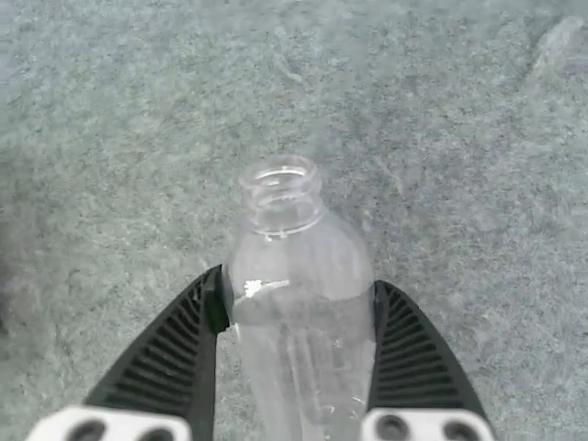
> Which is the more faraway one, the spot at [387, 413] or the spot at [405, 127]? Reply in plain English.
It's the spot at [405, 127].
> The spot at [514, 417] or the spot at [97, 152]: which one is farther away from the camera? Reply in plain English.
The spot at [97, 152] is the farther one.
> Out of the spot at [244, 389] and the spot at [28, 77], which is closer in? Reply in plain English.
the spot at [244, 389]
